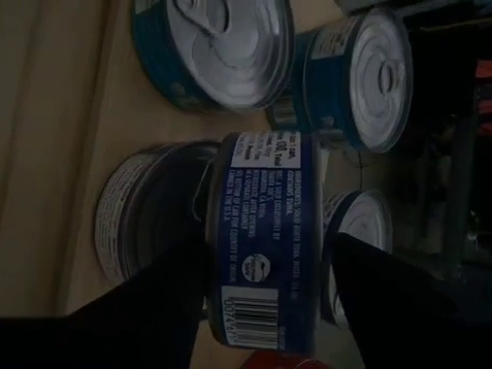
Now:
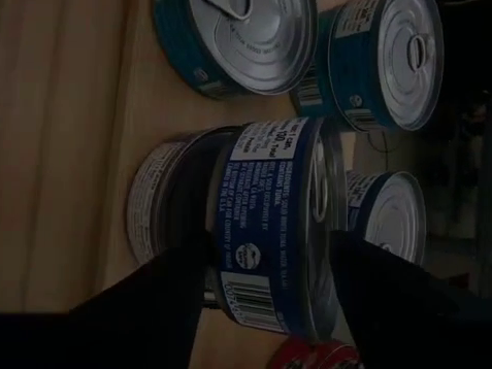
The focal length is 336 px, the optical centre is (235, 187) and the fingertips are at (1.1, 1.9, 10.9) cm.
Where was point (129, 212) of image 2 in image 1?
[97, 222]
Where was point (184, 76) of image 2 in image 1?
[160, 89]
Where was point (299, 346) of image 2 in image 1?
[266, 362]
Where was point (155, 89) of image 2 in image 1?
[130, 100]
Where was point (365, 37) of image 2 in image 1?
[339, 61]
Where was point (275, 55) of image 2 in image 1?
[253, 73]
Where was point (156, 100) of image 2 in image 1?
[131, 112]
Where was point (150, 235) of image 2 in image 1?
[117, 247]
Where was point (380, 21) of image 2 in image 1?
[353, 46]
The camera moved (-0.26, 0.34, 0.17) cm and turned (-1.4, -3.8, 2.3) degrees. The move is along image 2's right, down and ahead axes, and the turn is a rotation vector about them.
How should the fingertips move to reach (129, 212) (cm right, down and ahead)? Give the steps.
In image 1: (97, 222)
Lens distortion: small
Corrected for the turn = (97, 222) rotated by (1.4, 3.8, -2.3) degrees = (124, 218)
Disparity in y = 218 - 212 = 6 px, too small to triangulate
Depth by eye ~ 15.3 cm
Right of the camera = (x - centre x) * depth / focal length = (129 - 235) * 15.3 / 336 = -4.8 cm
Down from the camera = (y - centre y) * depth / focal length = (212 - 187) * 15.3 / 336 = 1.1 cm
From the fingertips = (right, down, depth) - fingertips = (-4.8, 1.1, 15.3) - (1.1, 1.9, 10.9) = (-5.9, -0.8, 4.4) cm
Would closing now pinch that exact spot? no
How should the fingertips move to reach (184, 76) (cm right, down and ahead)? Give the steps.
In image 1: (160, 89)
Lens distortion: small
Corrected for the turn = (160, 89) rotated by (1.4, 3.8, -2.3) degrees = (179, 84)
Disparity in y = 84 - 76 = 8 px, too small to triangulate
Depth by eye ~ 16.8 cm
Right of the camera = (x - centre x) * depth / focal length = (184 - 235) * 16.8 / 336 = -2.6 cm
Down from the camera = (y - centre y) * depth / focal length = (76 - 187) * 16.8 / 336 = -5.6 cm
From the fingertips = (right, down, depth) - fingertips = (-2.6, -5.6, 16.8) - (1.1, 1.9, 10.9) = (-3.7, -7.5, 5.9) cm
Would closing now pinch that exact spot? no
